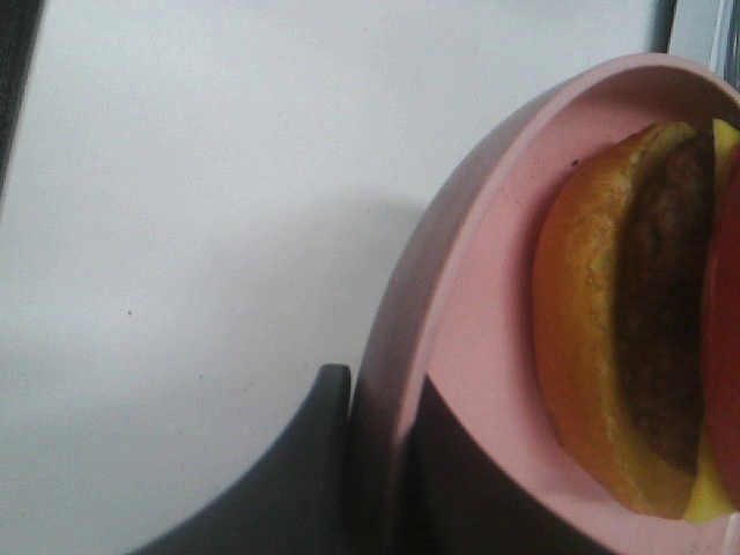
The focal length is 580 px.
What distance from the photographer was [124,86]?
207 millimetres

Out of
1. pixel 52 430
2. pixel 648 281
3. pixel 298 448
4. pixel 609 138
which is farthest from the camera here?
pixel 52 430

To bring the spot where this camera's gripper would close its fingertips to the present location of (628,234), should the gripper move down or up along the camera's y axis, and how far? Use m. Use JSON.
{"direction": "up", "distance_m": 0.037}

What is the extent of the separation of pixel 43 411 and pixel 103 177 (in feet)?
0.269

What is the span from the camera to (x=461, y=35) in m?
0.298

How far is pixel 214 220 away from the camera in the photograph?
0.228 m

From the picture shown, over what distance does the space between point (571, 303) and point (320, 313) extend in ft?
0.447

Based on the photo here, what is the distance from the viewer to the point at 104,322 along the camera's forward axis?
0.207m

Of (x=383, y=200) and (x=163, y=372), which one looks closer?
(x=163, y=372)

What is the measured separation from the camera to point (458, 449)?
87 mm

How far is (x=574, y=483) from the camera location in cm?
15.9

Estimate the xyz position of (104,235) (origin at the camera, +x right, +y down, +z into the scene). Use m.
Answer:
(-0.094, -0.007, 0.206)

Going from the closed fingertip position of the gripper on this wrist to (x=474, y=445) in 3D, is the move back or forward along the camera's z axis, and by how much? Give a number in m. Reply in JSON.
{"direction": "back", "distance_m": 0.032}

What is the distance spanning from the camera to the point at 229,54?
22.9 cm

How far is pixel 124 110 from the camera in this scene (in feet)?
0.680

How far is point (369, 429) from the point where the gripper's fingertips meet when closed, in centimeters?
2.3

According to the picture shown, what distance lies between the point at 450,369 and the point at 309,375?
13.0cm

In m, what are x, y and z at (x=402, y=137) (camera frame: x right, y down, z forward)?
(0.016, -0.058, 0.279)

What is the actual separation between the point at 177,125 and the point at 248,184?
3.5 cm

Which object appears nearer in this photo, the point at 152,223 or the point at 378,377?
the point at 378,377

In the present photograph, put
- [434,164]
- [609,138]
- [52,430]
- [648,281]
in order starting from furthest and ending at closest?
1. [434,164]
2. [52,430]
3. [609,138]
4. [648,281]

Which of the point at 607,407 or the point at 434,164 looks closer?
the point at 607,407

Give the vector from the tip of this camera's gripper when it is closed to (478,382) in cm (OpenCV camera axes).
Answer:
(2.6, -0.1, 2.0)

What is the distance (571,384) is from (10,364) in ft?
0.570

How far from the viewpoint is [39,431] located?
197mm

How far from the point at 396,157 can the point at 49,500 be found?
0.636 ft

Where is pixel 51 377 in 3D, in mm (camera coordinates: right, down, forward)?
(-108, 41, 198)
